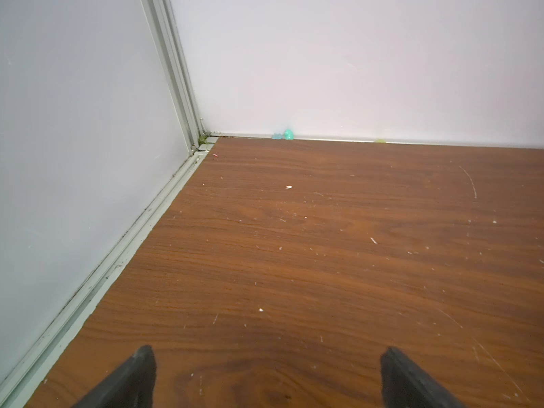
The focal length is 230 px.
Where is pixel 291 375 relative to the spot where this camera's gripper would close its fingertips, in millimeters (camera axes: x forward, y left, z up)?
(73, -18, -65)

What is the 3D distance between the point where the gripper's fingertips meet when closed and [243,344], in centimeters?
10.7

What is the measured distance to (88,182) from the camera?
0.907 ft

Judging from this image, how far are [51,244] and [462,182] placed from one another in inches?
19.97

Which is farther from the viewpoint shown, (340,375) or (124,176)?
(124,176)

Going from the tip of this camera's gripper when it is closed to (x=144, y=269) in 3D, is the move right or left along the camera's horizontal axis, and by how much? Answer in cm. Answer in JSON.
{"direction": "left", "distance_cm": 14.1}

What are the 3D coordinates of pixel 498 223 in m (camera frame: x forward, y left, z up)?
(0.261, -0.251, -0.020)

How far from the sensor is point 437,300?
0.656 feet

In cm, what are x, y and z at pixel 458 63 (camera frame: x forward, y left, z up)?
(36.0, -27.7, 19.5)

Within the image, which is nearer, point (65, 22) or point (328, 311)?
point (328, 311)

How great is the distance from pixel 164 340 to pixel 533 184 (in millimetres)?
471

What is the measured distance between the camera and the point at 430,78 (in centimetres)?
37.6

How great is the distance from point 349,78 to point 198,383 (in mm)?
434

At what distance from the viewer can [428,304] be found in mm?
198

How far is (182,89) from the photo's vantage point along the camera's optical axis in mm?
424

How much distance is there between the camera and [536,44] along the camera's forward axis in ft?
1.098

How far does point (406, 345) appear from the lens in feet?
0.576

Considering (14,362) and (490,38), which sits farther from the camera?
(490,38)

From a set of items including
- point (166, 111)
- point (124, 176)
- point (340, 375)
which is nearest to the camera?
point (340, 375)

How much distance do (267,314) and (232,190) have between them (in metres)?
0.187

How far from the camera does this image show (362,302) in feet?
0.667

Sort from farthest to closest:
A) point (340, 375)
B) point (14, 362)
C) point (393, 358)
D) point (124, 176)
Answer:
point (124, 176) → point (14, 362) → point (340, 375) → point (393, 358)

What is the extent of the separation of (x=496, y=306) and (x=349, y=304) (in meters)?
0.120

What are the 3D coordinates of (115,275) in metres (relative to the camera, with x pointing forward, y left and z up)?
(0.249, 0.177, -0.076)

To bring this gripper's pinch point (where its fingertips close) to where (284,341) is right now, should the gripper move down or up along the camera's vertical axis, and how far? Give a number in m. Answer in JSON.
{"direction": "down", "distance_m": 0.050}

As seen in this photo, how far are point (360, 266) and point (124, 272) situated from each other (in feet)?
0.840

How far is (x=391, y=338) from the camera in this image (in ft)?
0.591
